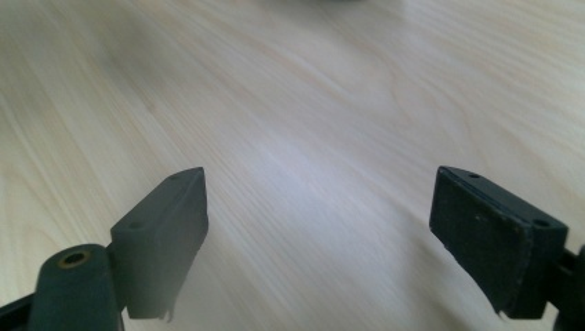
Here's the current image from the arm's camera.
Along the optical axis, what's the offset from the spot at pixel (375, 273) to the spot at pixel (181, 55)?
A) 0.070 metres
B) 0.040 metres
A)

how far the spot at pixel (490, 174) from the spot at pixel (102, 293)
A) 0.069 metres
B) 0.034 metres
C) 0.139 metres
C)

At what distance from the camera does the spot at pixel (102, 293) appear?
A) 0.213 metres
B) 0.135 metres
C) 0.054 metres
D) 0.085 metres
C)

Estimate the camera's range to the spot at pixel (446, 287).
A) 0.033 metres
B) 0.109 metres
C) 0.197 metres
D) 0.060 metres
B)

